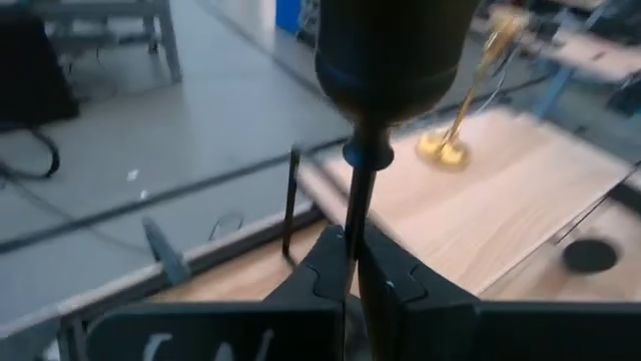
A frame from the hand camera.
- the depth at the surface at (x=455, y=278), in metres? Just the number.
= 0.267
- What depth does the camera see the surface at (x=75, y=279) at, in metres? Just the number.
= 1.250
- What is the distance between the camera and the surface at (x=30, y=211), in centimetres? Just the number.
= 144.7
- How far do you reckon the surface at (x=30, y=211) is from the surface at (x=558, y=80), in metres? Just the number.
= 2.878
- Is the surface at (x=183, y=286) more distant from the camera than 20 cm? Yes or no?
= yes
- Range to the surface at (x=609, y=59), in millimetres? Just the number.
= 1688
